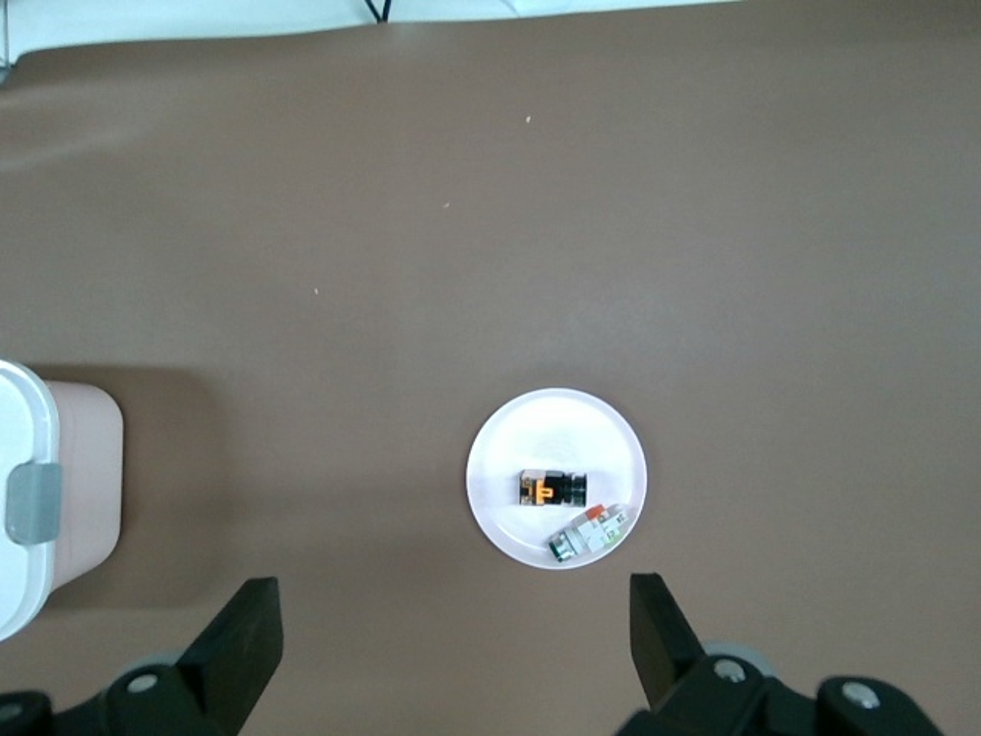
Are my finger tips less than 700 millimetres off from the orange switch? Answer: Yes.
